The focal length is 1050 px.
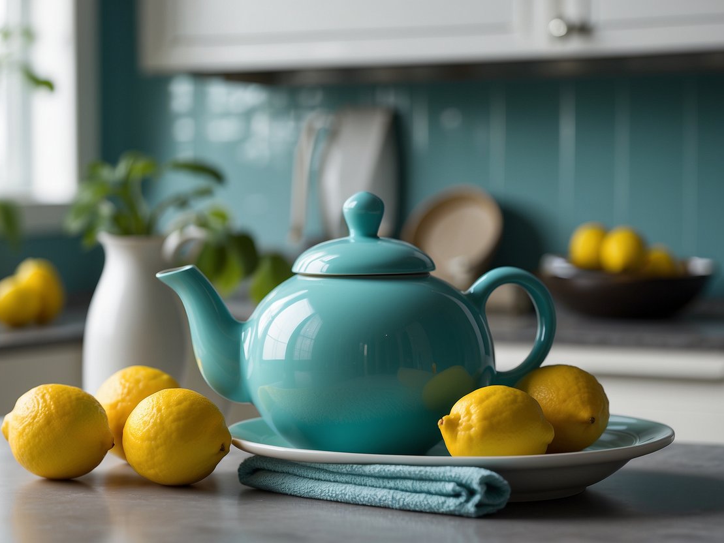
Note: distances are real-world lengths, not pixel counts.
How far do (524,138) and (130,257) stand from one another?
5.95 feet

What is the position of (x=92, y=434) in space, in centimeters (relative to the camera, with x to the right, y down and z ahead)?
(-22, 13, 87)

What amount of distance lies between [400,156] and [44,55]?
1128mm

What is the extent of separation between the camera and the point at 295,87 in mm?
3125

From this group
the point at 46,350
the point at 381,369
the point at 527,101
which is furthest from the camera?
the point at 527,101

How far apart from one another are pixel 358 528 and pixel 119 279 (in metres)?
0.60

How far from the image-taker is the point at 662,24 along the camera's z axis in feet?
7.69

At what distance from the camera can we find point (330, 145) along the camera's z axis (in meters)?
3.01

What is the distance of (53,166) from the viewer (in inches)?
126

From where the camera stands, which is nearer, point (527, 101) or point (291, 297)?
point (291, 297)

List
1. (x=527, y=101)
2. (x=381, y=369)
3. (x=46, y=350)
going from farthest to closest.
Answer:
(x=527, y=101) → (x=46, y=350) → (x=381, y=369)

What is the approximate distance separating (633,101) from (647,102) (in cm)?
4

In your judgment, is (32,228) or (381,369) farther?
(32,228)

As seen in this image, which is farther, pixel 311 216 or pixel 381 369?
pixel 311 216

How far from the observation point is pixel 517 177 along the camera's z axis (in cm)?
289

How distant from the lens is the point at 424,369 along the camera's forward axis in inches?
33.2

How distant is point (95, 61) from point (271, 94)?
583 mm

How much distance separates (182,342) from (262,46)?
1.60 meters

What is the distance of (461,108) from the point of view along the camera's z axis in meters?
2.95

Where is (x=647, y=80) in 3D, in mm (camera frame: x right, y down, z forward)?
(749, -500, 2762)

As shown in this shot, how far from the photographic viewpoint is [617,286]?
234cm

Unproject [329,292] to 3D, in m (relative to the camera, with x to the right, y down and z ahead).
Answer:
(-0.03, 0.02, 0.87)

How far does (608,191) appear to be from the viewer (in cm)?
280
